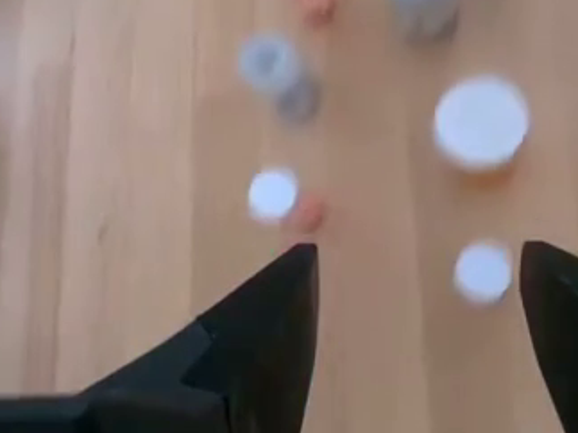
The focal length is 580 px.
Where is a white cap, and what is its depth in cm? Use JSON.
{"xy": [484, 110], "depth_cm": 28.3}
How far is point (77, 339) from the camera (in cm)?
36.5
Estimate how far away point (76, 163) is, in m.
0.396
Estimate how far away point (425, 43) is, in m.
0.366
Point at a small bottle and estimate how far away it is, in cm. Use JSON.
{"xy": [272, 68], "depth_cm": 31.7}
